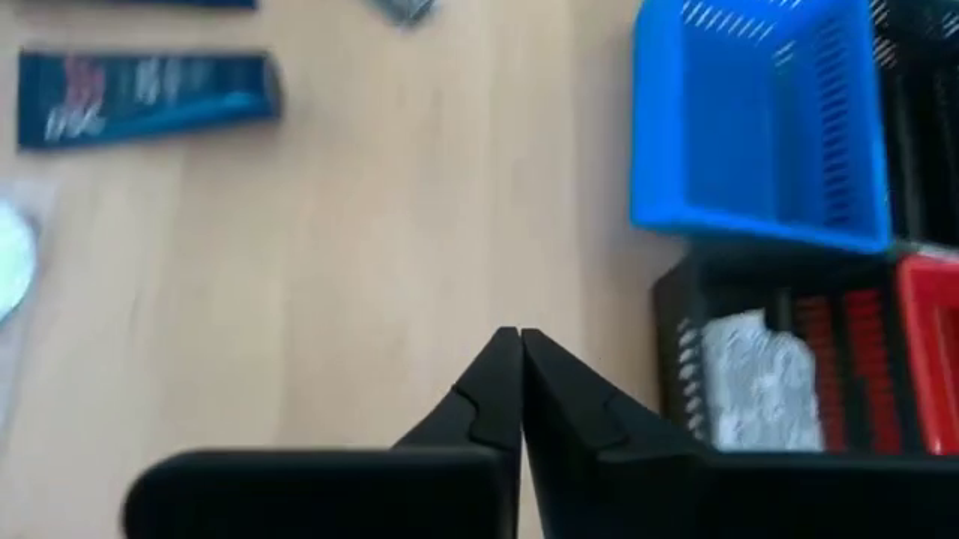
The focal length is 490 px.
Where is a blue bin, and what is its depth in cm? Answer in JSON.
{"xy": [760, 148], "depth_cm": 28.4}
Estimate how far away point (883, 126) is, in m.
0.314
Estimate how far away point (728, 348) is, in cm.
23.7
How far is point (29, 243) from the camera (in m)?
0.188
